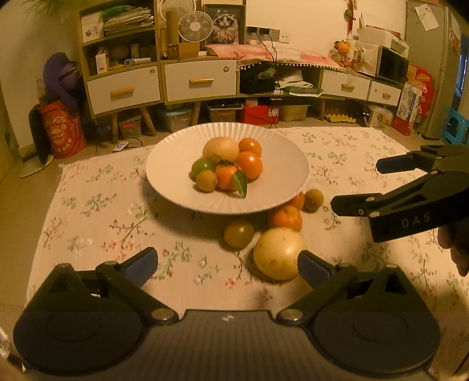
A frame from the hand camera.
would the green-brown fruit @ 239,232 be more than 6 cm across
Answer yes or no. No
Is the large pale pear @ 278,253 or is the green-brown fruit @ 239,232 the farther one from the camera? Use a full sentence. Ranking the large pale pear @ 278,253 and the green-brown fruit @ 239,232 by depth, the farther comes out as the green-brown fruit.
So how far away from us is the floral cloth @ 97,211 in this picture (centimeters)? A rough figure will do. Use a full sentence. Measured from the camera, the floral cloth @ 97,211 is 25 cm away.
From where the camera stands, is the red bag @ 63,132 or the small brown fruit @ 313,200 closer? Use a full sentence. From the camera's viewpoint, the closer of the red bag @ 63,132 and the small brown fruit @ 313,200 is the small brown fruit.
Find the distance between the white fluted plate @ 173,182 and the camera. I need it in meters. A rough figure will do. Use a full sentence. Seen from the camera, the white fluted plate @ 173,182 lies at a depth of 0.26 m.
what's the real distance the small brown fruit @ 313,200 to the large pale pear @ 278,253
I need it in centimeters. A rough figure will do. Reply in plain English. Straight-line distance, the small brown fruit @ 313,200 to the large pale pear @ 278,253: 11 cm.
